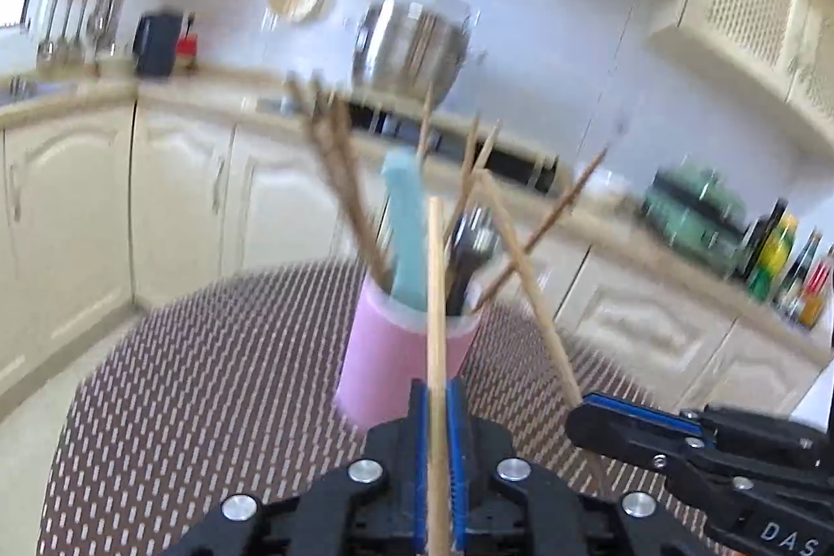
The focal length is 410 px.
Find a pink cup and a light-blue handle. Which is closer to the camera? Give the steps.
Pink cup: at (387, 358), depth: about 26.1 cm
Light-blue handle: at (401, 171), depth: about 21.1 cm
Comparison: 21.1 < 26.1
Closer to the camera: light-blue handle
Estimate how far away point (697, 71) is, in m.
0.940
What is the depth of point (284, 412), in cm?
28.2
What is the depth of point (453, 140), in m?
0.881
